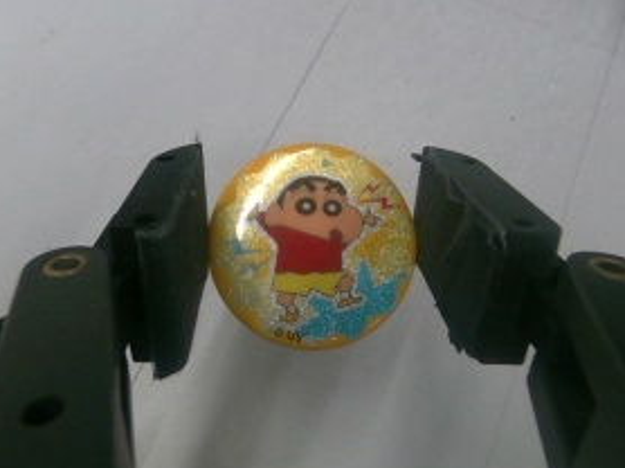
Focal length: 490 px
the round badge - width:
3.9 cm
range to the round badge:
9.3 cm
